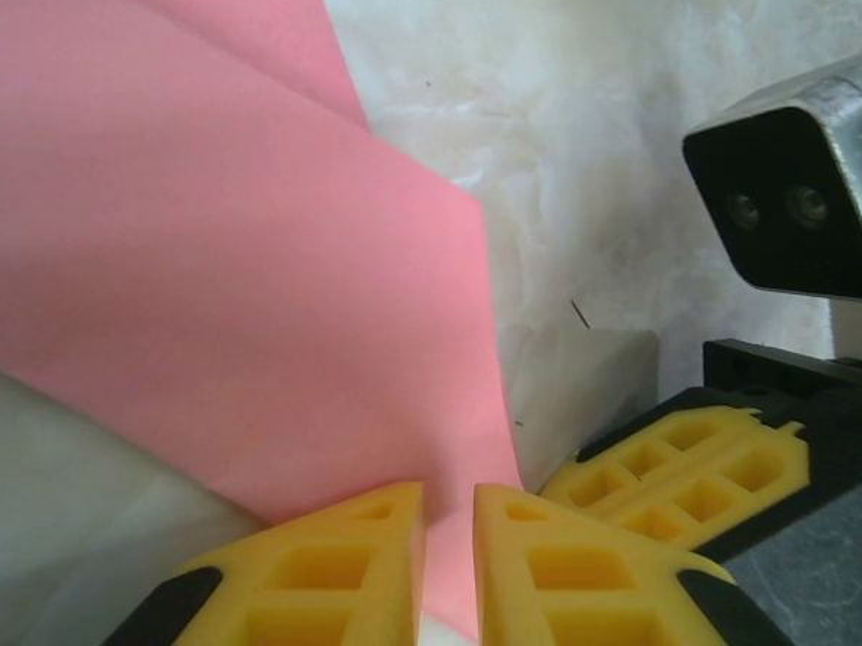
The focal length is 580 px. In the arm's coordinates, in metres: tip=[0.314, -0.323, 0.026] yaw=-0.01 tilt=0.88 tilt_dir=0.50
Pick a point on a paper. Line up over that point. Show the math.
Paper: pixel (207, 236)
Spot straight below the gripper: (420, 497)
Gap right in the image ≈ -0.034 m
Gap up in the image ≈ 0.043 m
Image right, in the arm's axes = (cos(yaw), sin(yaw)) = (cos(-0.01), sin(-0.01)) = (1.000, -0.010)
Image up, in the arm's axes = (-sin(yaw), cos(yaw)) = (0.010, 1.000)
Move = gap right * image right + gap up * image up = -0.034 * (1.000, -0.010) + 0.043 * (0.010, 1.000) = (-0.034, 0.043) m
Goal = tip + move = (0.314, -0.323) + (-0.034, 0.043) = (0.280, -0.280) m
Distance to move = sqrt((-0.034)^2 + 0.043^2) = 0.055 m
Lined up already (within 0.02 m)? 0.055 >= 0.02, so no
